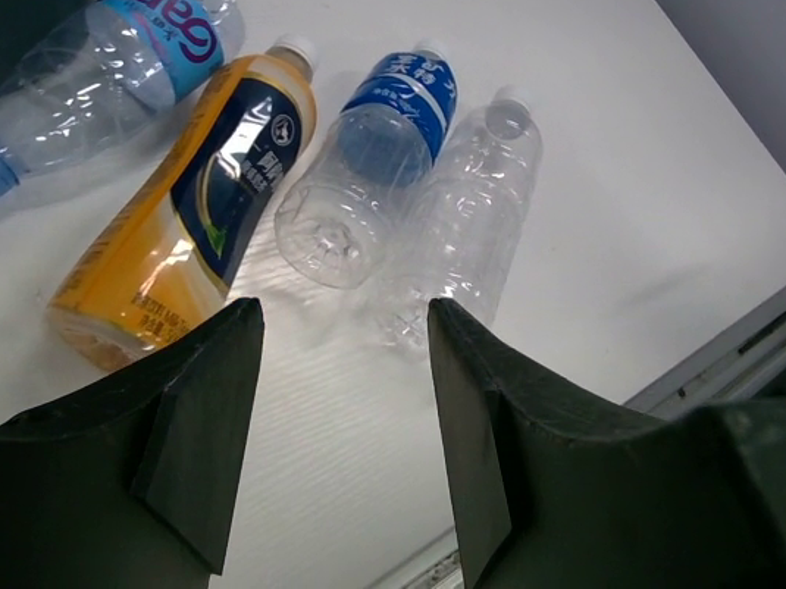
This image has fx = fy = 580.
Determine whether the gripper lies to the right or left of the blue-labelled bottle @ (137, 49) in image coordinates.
Right.
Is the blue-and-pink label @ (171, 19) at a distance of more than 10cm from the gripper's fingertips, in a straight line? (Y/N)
Y.
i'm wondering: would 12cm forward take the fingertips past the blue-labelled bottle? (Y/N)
N.
